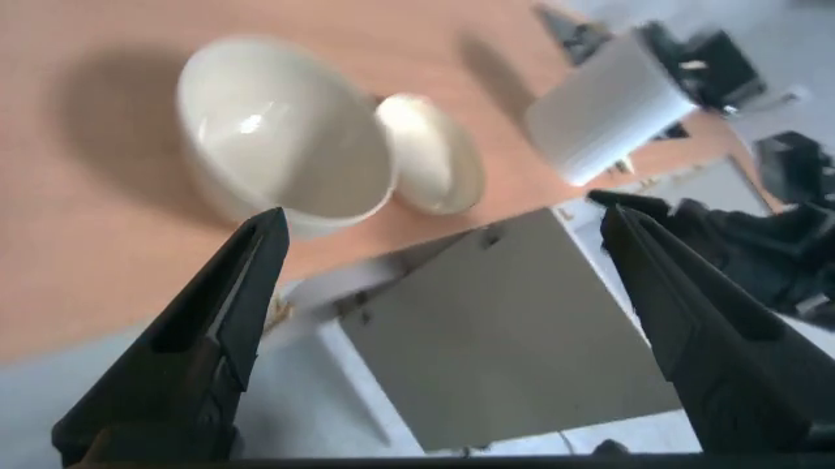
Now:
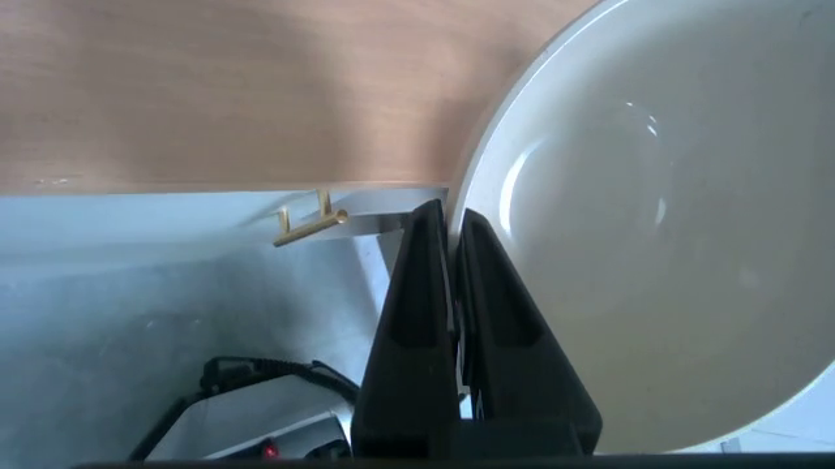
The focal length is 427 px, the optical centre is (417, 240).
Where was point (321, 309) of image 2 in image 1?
[308, 420]
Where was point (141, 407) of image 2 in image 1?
out of view
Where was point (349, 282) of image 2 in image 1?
[328, 384]
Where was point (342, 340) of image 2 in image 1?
[337, 446]
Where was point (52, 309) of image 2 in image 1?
out of view
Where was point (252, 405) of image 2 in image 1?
out of view
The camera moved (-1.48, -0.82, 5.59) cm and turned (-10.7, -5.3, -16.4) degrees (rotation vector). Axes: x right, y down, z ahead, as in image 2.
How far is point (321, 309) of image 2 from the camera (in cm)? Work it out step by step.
Same point in image 1: (308, 420)
Lens distortion: small
Corrected for the turn = (308, 420) rotated by (10.7, 5.3, 16.4) degrees = (321, 301)
Disparity in y = 301 − 309 = -8 px, too small to triangulate
Depth by eye ≈ 101.4 cm
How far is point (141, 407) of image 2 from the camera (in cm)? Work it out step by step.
Same point in image 1: out of view, so can't triangulate
Depth by eye ≈ 77.6 cm
